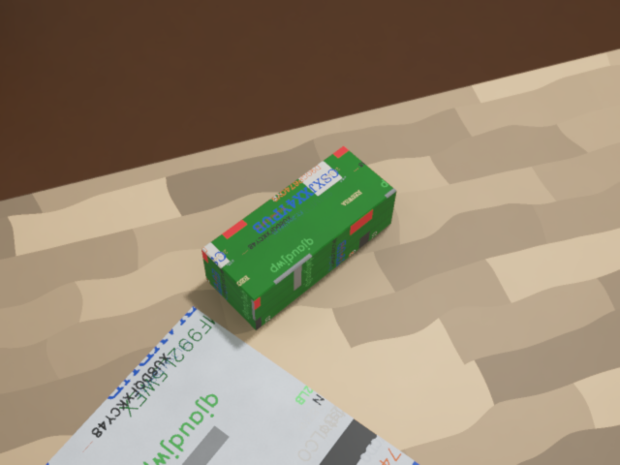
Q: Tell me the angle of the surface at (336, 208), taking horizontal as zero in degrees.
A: 0
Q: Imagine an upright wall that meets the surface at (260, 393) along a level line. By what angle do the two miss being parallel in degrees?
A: 90
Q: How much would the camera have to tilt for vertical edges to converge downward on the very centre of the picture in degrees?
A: 33
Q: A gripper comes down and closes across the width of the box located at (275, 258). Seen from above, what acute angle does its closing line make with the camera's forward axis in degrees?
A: 43
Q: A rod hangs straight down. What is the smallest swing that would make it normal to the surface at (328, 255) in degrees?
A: 90
